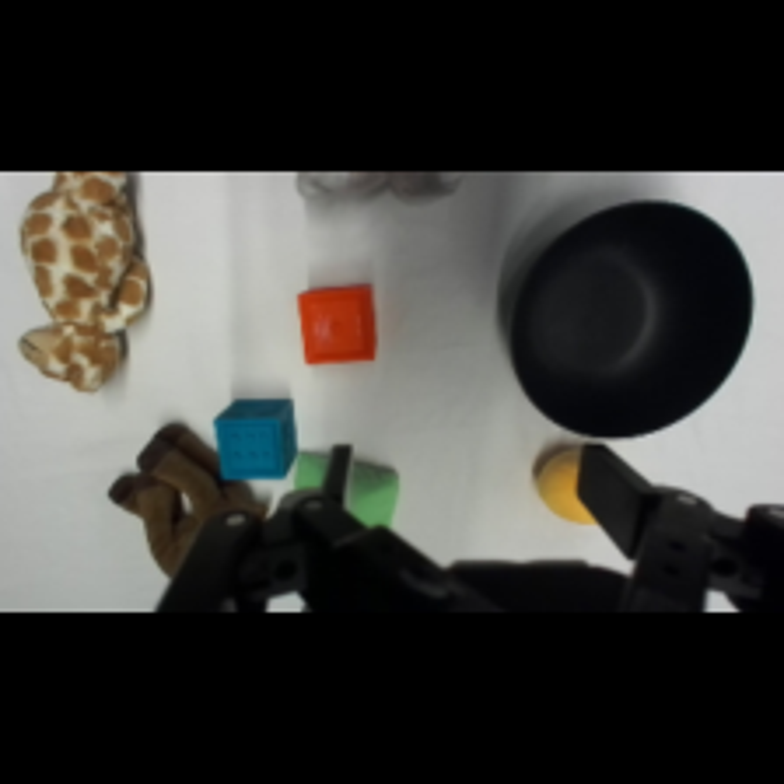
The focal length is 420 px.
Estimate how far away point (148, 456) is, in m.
0.36
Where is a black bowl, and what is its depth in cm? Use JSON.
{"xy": [635, 316], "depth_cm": 36.7}
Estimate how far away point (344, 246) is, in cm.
35.8
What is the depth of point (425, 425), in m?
0.40
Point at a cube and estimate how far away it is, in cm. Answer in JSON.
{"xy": [257, 439], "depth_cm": 35.8}
